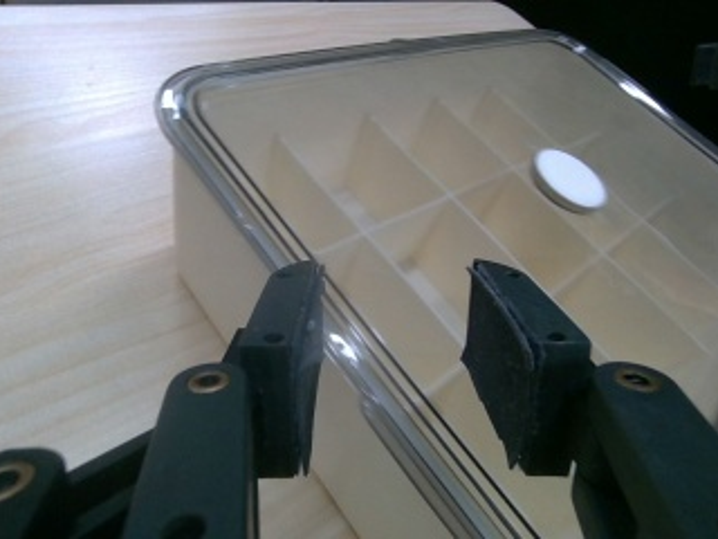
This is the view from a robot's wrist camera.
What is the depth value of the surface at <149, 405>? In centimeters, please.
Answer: 17.6
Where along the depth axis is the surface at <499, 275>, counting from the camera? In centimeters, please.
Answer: 9.5
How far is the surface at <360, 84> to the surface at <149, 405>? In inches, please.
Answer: 6.6
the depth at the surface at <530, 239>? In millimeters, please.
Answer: 265
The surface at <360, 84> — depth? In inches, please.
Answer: 9.2
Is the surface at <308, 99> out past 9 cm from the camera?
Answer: Yes
